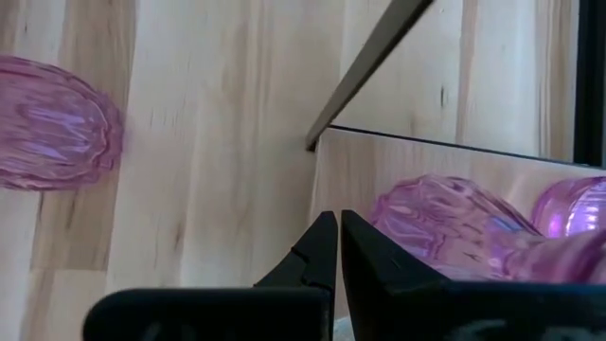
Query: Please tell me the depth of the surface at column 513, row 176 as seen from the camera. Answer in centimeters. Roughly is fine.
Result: Depth: 17 centimeters.
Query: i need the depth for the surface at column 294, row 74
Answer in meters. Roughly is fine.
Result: The depth is 0.21 meters.
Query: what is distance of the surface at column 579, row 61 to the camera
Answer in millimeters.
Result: 231 millimeters, roughly.
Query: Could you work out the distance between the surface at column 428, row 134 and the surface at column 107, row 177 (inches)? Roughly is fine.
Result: Around 8 inches, point to point.
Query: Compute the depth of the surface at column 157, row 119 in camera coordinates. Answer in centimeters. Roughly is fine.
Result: Approximately 19 centimeters.
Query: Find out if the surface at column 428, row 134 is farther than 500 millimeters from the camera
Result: no
